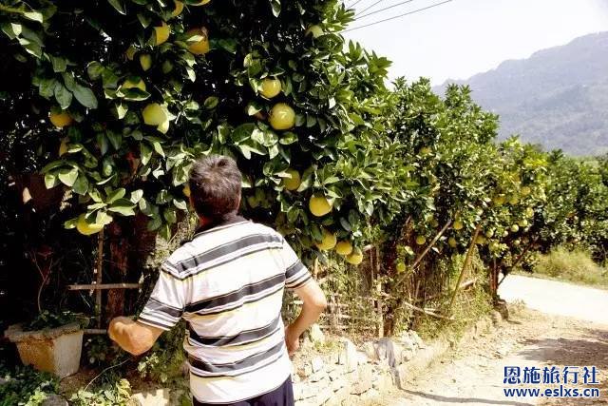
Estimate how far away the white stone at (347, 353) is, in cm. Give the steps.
Opposite edges: (347, 339), (348, 371)
True span ~ 32.7 cm
Apparent span = sqrt((348 - 347)**2 + (371 - 339)**2) = 32 px
Focal length ~ 470 px
Distance from the camera = focal length * true span / apparent span = 470 * 32.7 / 32 = 480.3 cm
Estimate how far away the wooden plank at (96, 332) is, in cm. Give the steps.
Opposite edges: (83, 331), (107, 331)
True span ~ 15.8 cm
Apparent span = 107 - 83 = 24 px
Distance from the camera = focal length * true span / apparent span = 470 * 15.8 / 24 = 309.4 cm
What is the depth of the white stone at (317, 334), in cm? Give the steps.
Opposite edges: (316, 323), (316, 343)
True span ~ 19.7 cm
Apparent span = 343 - 323 = 20 px
Distance from the camera = focal length * true span / apparent span = 470 * 19.7 / 20 = 462.9 cm
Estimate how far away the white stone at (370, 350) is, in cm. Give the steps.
Opposite edges: (371, 341), (371, 360)
True span ~ 21.3 cm
Apparent span = 360 - 341 = 19 px
Distance from the camera = focal length * true span / apparent span = 470 * 21.3 / 19 = 526.9 cm
